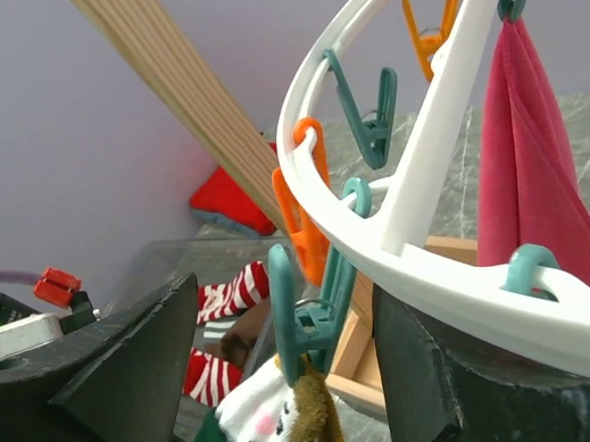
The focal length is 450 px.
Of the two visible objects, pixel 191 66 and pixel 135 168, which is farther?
pixel 135 168

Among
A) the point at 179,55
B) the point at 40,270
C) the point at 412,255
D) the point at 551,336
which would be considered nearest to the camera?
the point at 551,336

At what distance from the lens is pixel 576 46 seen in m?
0.646

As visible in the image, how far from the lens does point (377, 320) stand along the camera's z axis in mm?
131

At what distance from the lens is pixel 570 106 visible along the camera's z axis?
2.258ft

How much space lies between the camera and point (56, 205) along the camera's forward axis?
83.8 cm

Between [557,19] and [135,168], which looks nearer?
[557,19]

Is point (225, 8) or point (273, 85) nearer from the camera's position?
point (225, 8)

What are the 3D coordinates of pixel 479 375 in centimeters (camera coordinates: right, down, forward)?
(2.8, 2.3, 6.6)

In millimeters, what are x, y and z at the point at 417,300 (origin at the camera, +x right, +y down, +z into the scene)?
(30, 19, 107)

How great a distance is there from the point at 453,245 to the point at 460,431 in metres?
0.546

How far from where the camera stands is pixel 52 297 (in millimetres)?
232

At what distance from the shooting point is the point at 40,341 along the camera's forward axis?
0.692 feet

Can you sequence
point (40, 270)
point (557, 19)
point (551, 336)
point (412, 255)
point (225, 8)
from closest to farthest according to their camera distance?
point (551, 336), point (412, 255), point (557, 19), point (40, 270), point (225, 8)

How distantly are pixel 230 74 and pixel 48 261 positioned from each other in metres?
0.572

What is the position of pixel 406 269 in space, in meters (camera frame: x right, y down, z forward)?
(0.027, 0.012, 0.106)

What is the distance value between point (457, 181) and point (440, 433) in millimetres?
691

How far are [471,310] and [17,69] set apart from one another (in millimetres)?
907

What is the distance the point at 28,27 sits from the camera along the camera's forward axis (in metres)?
0.791

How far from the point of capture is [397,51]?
0.797 meters

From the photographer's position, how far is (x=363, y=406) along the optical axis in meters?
0.539

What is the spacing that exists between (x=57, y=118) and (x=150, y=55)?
612mm

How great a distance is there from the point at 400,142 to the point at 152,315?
796mm
